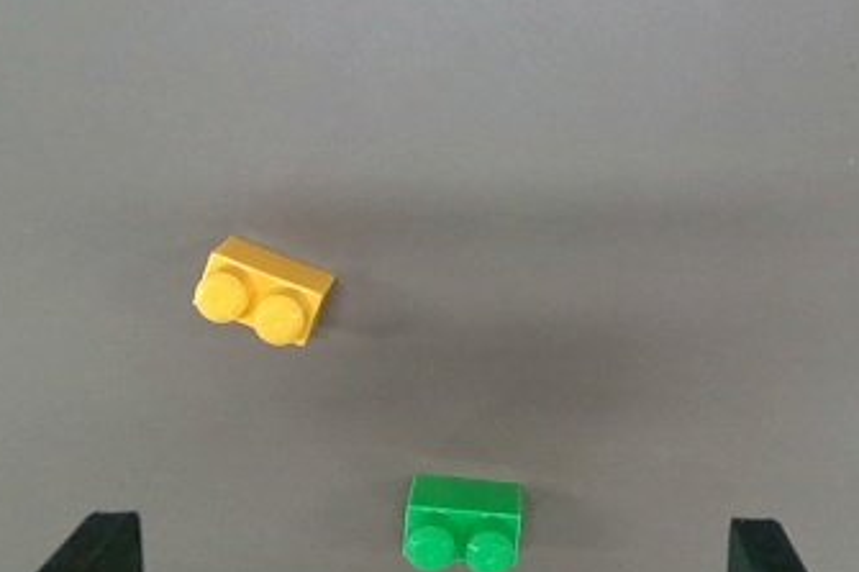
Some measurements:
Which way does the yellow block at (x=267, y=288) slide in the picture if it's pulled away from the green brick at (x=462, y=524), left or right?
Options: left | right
left

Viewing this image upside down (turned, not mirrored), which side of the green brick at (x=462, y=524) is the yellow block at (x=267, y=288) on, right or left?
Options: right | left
right

